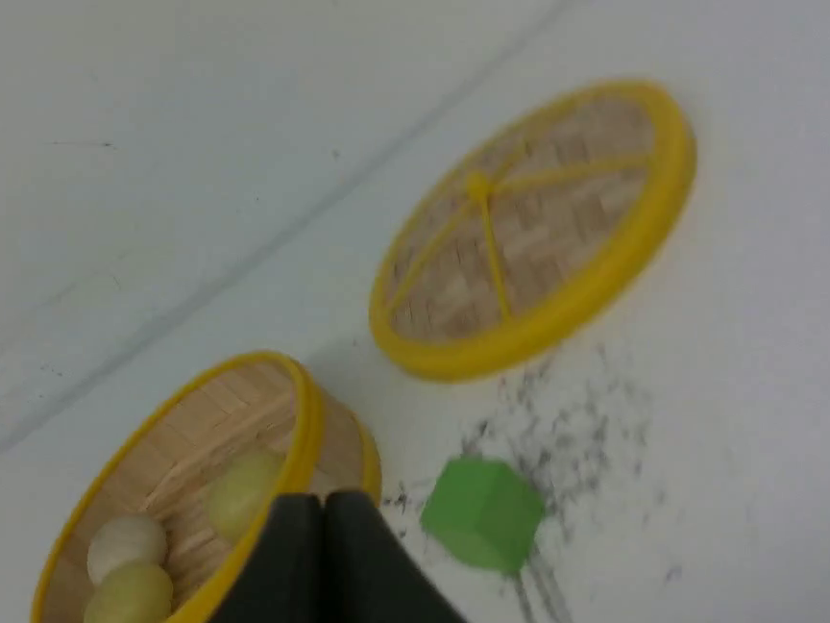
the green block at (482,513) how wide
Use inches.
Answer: 1.8 inches.
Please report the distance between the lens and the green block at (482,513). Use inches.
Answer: 14.4 inches.
